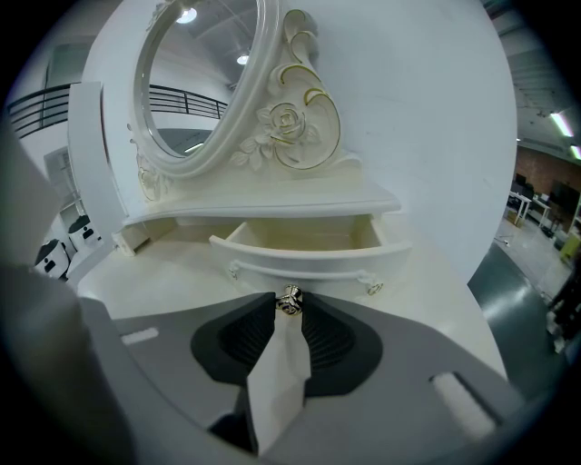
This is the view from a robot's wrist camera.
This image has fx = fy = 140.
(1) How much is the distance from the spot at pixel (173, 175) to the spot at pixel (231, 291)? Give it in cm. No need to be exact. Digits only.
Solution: 35
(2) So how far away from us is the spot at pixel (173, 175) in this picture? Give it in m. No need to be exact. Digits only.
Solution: 0.29
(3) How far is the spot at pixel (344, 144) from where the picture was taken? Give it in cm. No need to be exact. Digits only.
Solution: 20
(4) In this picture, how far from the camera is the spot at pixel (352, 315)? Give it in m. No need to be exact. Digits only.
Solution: 0.07
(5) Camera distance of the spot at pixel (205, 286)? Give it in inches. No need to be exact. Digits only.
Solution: 7
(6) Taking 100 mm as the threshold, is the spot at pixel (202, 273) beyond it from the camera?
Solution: yes
